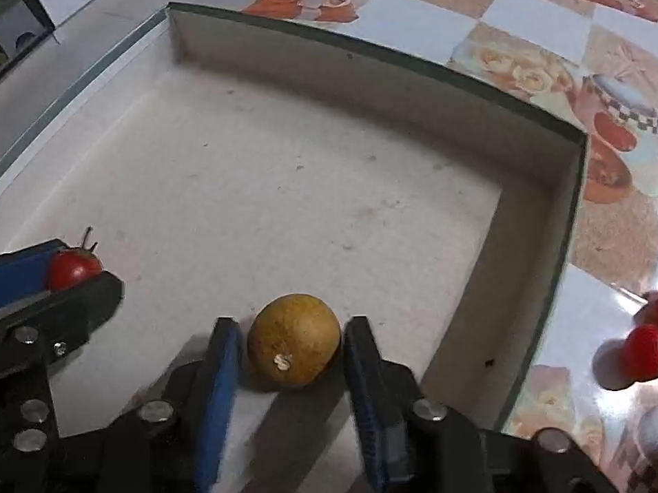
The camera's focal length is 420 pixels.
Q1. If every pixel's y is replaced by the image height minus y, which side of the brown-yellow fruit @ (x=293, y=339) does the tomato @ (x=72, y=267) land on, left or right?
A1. left

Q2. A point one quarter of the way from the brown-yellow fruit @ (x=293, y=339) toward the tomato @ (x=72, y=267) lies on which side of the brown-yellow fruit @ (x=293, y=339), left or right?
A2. left

